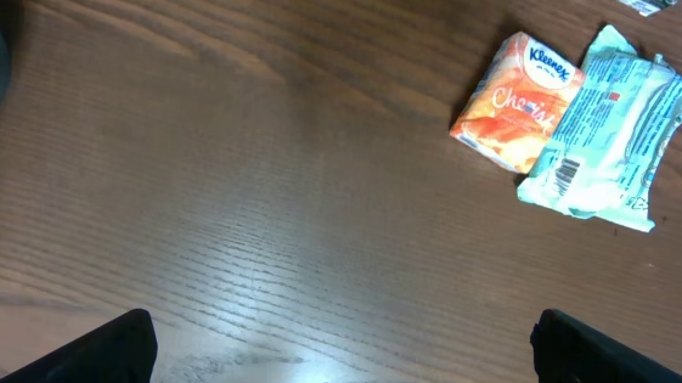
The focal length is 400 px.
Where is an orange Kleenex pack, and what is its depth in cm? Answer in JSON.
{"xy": [530, 84], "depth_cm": 23.9}
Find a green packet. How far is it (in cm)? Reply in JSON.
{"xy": [587, 181], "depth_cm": 24.8}
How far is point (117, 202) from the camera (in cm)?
25.8
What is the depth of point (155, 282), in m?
0.265
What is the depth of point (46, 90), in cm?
24.8
